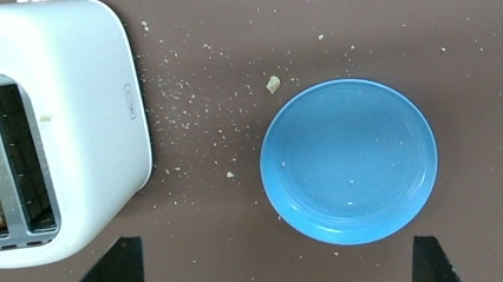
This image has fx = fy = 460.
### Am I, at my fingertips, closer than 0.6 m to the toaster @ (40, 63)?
yes

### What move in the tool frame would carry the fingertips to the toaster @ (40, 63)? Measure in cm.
The gripper should go 20.0 cm left, 5.3 cm up and 19.6 cm forward.

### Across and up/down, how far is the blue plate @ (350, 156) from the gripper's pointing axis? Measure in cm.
You'd move 5.8 cm right and 6.5 cm down.

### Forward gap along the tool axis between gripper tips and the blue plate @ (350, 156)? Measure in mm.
Roughly 362 mm.

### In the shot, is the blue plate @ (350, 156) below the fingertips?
No.

